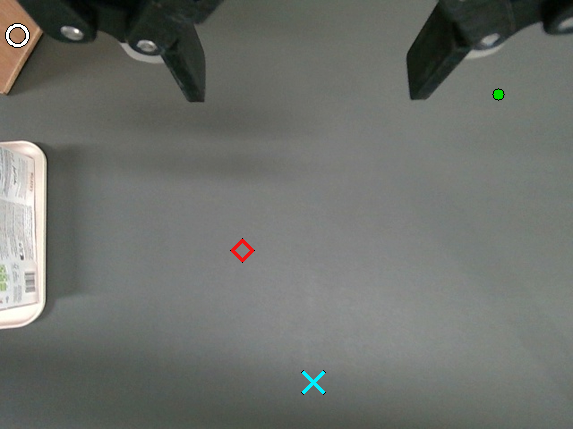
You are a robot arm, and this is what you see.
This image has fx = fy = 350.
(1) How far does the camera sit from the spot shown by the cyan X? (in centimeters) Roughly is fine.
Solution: 49
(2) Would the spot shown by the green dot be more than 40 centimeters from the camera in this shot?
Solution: yes
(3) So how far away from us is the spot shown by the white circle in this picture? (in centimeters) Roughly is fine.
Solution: 51
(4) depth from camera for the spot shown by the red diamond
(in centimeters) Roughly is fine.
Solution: 51
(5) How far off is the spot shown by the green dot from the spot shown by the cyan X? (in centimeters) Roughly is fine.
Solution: 54
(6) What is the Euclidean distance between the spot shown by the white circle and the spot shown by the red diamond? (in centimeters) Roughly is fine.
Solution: 45
